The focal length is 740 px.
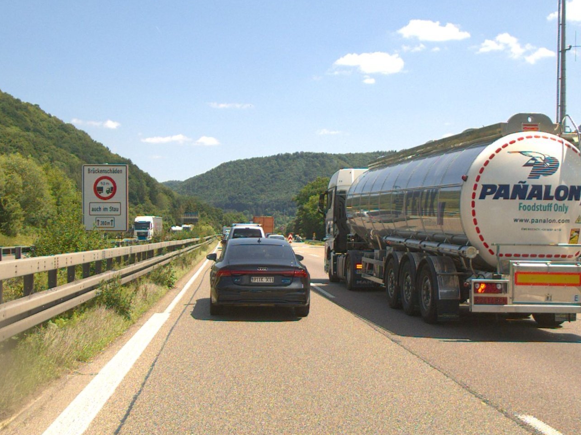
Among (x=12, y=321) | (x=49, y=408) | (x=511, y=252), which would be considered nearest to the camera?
(x=49, y=408)

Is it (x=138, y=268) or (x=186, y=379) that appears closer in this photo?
(x=186, y=379)

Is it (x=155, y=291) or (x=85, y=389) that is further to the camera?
(x=155, y=291)

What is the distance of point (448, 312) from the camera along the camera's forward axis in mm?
12203

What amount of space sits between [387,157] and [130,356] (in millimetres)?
12331

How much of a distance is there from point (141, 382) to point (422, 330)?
235 inches

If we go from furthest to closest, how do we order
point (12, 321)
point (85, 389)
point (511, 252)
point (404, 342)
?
point (511, 252)
point (404, 342)
point (12, 321)
point (85, 389)

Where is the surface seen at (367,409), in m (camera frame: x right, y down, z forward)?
(0.67, 1.61, 6.46)

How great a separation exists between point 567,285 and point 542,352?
3.27ft

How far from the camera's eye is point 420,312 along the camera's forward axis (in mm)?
13929

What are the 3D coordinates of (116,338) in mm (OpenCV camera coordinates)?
(-2468, 1644, 10295)

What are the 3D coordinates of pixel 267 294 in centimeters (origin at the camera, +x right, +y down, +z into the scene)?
(-39, 125, 1248)

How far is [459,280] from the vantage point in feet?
40.3

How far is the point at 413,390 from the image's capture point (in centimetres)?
736

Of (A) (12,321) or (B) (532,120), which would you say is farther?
(B) (532,120)

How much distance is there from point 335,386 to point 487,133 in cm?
596

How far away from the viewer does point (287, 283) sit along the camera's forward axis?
12.6 metres

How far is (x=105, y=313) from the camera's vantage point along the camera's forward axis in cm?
1126

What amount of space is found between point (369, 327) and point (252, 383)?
5.28 m

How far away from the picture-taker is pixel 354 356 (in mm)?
9496

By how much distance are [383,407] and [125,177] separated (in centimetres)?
1728

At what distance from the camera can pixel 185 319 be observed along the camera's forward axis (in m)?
13.0

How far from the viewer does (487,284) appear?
10.8 m
